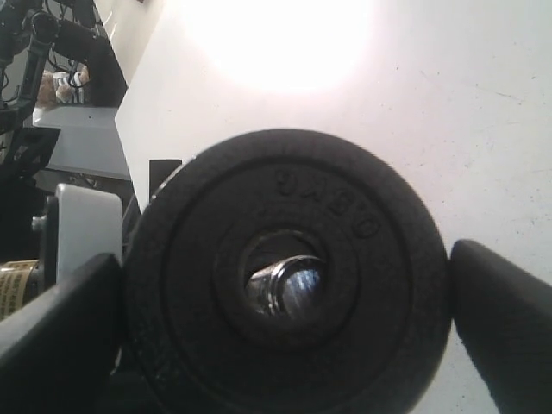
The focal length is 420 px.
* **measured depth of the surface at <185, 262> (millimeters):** 100
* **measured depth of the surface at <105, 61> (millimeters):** 1440
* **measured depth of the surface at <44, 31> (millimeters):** 1343
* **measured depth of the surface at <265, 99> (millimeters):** 522
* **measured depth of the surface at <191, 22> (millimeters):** 776
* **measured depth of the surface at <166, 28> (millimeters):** 877
